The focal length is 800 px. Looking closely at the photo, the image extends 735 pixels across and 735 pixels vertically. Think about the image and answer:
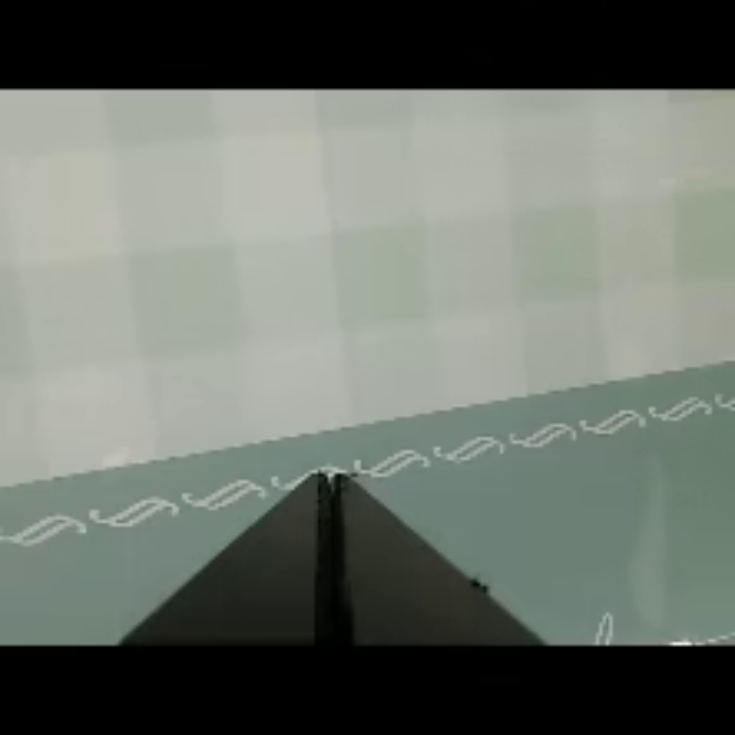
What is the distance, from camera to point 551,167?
0.34 meters

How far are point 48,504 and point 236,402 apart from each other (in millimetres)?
79

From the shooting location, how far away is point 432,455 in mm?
335

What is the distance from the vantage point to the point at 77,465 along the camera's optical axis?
29.3cm

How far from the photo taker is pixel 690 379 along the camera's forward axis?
37.0 cm

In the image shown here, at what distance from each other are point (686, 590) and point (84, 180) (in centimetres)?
32.0

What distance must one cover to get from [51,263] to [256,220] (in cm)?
7.7

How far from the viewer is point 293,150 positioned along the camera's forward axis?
30.8 centimetres

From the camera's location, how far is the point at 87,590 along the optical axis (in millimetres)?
298

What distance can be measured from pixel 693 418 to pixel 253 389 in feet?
0.67

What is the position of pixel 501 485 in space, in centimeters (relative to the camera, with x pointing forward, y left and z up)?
(34.6, -5.8, -5.1)

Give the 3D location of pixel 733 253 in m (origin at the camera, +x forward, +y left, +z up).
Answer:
(0.371, -0.168, 0.052)

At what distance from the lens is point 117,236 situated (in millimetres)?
291

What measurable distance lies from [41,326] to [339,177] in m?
0.13

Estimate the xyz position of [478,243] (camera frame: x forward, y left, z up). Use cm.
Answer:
(33.4, -4.6, 5.2)

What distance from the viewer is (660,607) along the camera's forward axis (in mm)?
374

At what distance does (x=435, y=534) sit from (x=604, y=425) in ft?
0.30

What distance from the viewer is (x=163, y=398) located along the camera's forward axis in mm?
301
